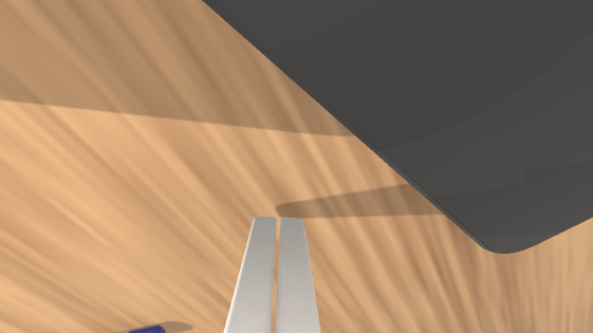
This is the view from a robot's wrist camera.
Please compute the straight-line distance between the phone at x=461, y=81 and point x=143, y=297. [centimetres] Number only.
10
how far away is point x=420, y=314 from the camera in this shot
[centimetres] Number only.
17
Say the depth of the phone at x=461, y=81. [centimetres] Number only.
9
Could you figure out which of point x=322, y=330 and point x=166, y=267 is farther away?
point x=322, y=330
